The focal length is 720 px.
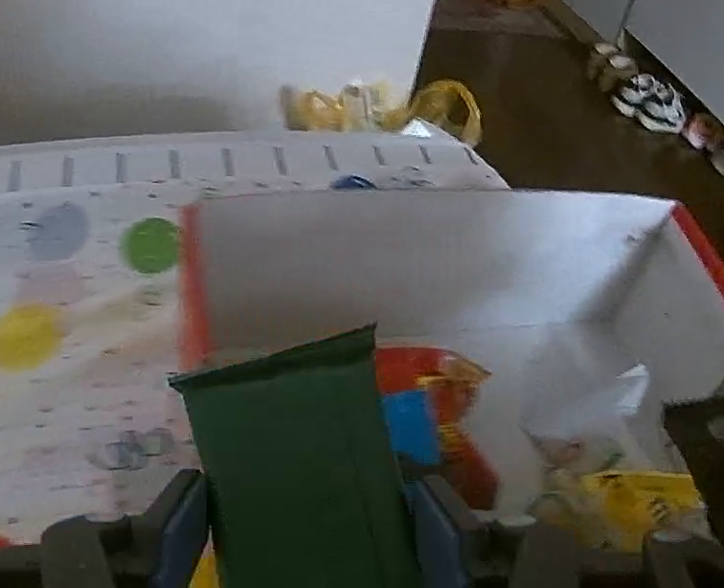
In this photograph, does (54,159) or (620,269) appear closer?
(620,269)

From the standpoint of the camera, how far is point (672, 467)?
1.269ft

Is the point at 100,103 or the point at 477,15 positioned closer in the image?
the point at 100,103

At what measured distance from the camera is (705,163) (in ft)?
7.019

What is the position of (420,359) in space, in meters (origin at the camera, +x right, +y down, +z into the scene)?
(0.027, 0.030, 0.332)

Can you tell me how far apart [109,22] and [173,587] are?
43.98 inches

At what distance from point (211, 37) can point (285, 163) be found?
2.397ft

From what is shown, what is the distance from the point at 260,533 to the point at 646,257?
0.338 meters

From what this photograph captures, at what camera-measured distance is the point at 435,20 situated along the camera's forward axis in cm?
243.4

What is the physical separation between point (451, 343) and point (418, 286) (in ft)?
0.164

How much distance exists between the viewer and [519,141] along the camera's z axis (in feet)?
6.562

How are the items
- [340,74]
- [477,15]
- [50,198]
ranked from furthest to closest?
[477,15], [340,74], [50,198]

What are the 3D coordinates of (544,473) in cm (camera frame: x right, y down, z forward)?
(10.0, 9.6, 37.1)

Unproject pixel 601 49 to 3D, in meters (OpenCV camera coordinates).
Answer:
(0.845, -0.857, 2.303)

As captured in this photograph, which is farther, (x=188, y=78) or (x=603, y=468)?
(x=188, y=78)

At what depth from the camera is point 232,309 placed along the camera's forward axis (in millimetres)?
365

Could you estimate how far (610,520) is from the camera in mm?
303

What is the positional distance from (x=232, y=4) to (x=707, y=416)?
107.2cm

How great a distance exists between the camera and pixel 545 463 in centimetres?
37.7

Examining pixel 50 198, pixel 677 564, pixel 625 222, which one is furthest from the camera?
pixel 50 198

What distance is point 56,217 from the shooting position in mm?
432

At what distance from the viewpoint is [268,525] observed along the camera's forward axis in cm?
14.4

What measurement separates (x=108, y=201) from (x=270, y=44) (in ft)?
2.673
